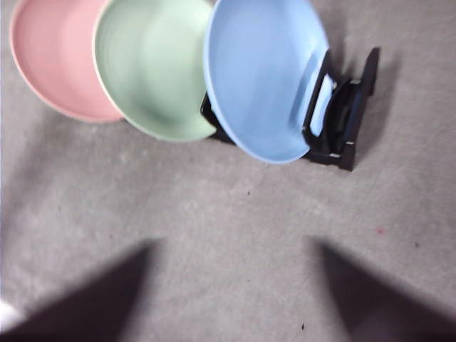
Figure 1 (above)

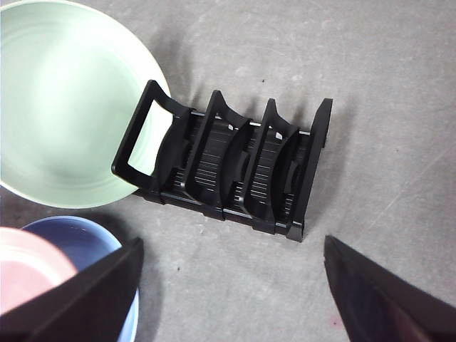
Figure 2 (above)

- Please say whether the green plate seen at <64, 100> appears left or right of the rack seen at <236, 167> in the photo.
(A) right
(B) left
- B
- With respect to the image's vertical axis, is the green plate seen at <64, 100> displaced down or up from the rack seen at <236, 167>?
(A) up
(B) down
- A
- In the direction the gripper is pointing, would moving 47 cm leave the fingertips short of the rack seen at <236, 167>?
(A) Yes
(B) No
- B
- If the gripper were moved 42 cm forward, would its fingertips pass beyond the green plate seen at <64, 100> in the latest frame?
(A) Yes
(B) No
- A
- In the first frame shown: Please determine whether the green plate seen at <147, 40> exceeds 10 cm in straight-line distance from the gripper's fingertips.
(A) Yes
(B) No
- A
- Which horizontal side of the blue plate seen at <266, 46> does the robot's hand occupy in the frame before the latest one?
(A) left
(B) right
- A
